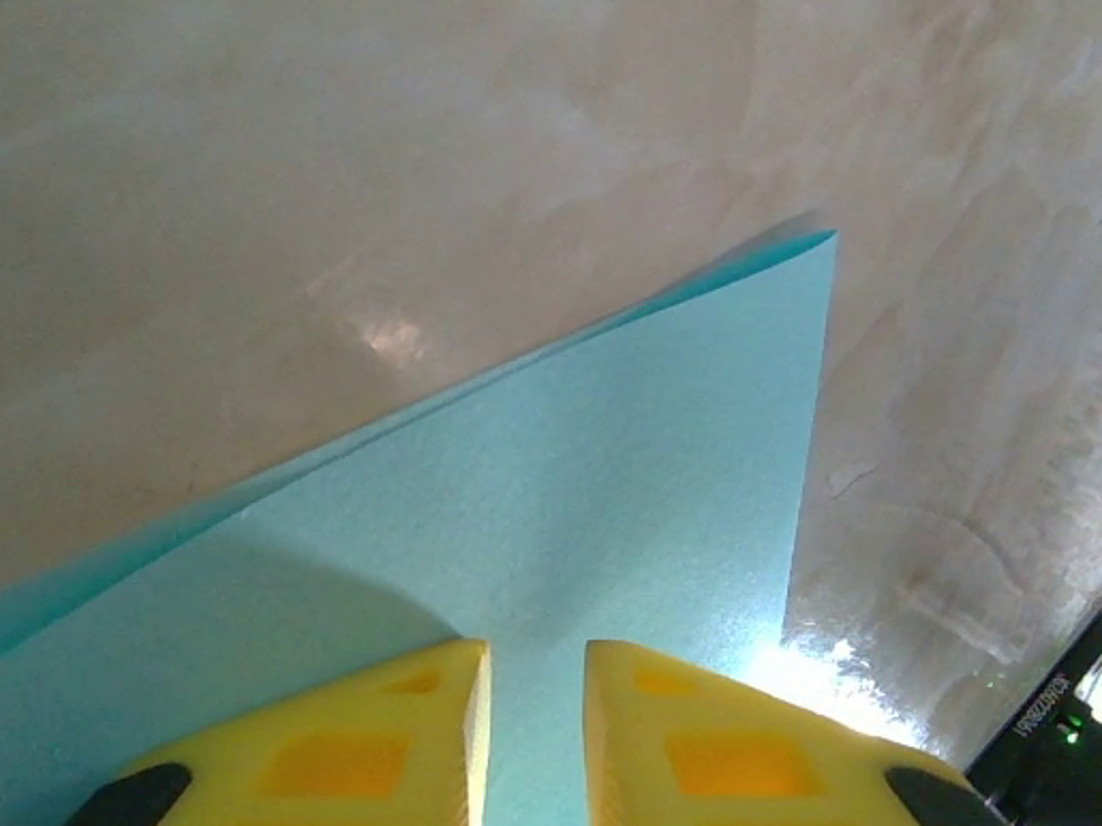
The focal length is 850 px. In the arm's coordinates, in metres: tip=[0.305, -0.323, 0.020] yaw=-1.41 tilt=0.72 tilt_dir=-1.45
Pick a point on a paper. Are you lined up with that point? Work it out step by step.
Paper: pixel (606, 493)
Going straight down, the gripper lands at: (510, 659)
Error right in the image: about 0.014 m
Error up in the image: about 0.018 m
Image right, in the arm's axes = (cos(yaw), sin(yaw)) = (cos(-1.41), sin(-1.41)) = (0.160, -0.987)
Image up, in the arm's axes = (-sin(yaw), cos(yaw)) = (0.987, 0.160)
Move = error right * image right + error up * image up = 0.014 * (0.160, -0.987) + 0.018 * (0.987, 0.160) = (0.020, -0.011) m
New position = tip + move = (0.305, -0.323) + (0.020, -0.011) = (0.325, -0.334) m
Distance to move = sqrt(0.020^2 + (-0.011)^2) = 0.023 m
Lined up (within 0.02 m)? 0.023 >= 0.02, so no
